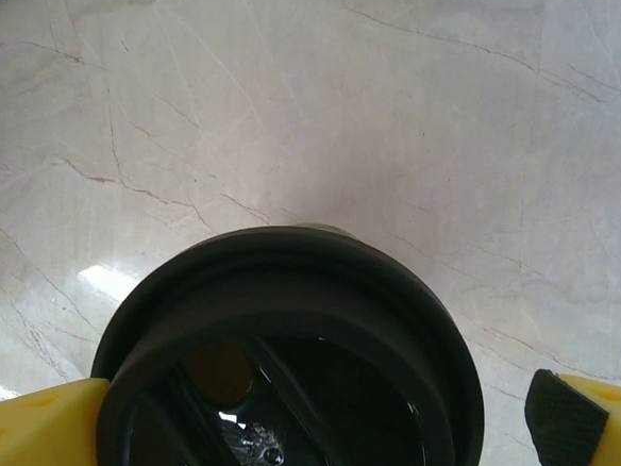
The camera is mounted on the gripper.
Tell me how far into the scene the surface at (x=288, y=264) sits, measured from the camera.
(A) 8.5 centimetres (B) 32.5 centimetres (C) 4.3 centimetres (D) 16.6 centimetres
A
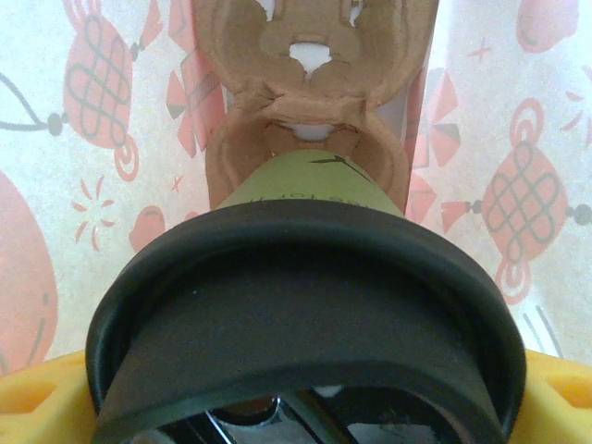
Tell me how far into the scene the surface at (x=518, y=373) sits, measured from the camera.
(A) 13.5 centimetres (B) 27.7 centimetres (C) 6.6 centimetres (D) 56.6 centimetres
C
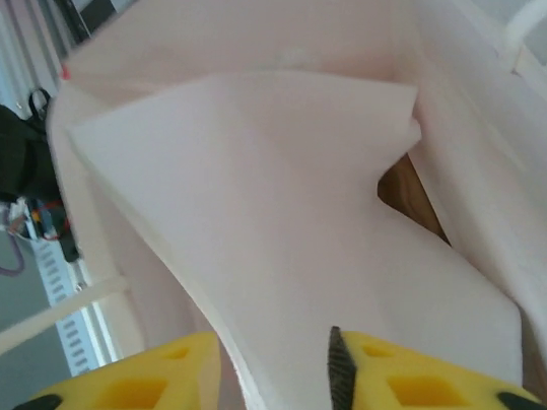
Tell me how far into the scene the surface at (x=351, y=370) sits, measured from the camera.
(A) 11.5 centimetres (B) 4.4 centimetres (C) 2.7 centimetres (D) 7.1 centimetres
D
